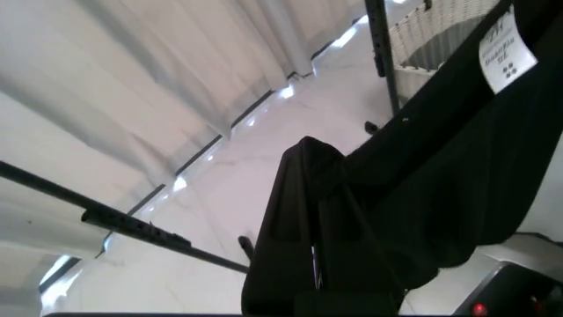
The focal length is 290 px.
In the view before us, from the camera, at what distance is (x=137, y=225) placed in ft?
2.014

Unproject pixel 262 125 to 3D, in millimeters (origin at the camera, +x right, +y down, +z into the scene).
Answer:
(-92, -184, 1510)

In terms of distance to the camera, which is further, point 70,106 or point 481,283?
point 70,106

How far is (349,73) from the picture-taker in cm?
144.6

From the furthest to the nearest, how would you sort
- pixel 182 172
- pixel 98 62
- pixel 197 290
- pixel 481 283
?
pixel 182 172, pixel 197 290, pixel 98 62, pixel 481 283

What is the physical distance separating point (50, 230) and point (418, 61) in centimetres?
170.3

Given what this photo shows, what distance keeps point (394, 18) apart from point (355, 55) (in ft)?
0.948

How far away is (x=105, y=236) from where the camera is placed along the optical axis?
1522 millimetres

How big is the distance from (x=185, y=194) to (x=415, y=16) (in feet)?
4.155

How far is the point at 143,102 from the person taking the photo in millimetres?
1248

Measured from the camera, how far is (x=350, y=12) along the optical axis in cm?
152.1

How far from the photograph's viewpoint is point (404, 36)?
883mm

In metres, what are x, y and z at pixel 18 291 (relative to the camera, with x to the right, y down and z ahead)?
(-1.291, 0.649, 1.397)

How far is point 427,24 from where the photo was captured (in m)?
0.879

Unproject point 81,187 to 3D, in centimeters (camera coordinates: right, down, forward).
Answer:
(-92.6, 12.5, 131.5)

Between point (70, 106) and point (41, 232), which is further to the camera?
point (41, 232)

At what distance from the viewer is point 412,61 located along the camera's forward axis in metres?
0.961

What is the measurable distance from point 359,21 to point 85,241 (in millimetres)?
1860

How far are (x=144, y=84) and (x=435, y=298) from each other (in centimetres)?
125.3

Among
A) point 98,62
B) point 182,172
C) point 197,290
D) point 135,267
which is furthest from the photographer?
point 182,172

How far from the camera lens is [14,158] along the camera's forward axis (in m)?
1.073

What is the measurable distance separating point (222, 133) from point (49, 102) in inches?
28.19

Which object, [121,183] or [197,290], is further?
[121,183]
